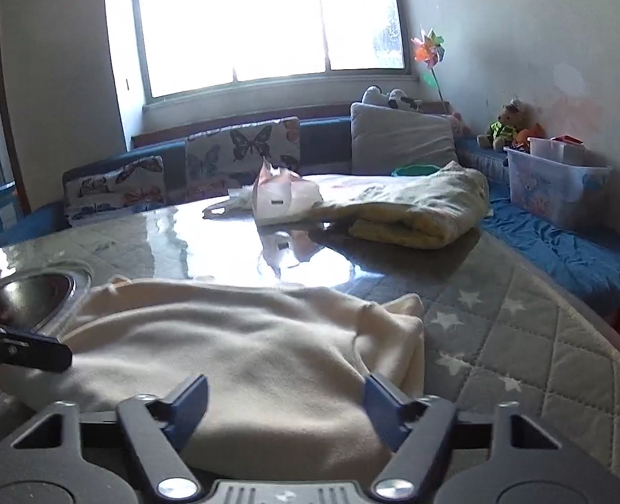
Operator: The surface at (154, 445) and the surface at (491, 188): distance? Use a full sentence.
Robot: distance from the surface at (154, 445) to the surface at (491, 188) is roughly 1.85 meters
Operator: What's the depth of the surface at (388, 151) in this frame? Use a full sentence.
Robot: Measured from the camera, the surface at (388, 151) is 1.88 meters away.
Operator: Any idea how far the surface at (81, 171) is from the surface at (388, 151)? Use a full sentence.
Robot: distance from the surface at (81, 171) to the surface at (388, 151) is roughly 1.74 meters
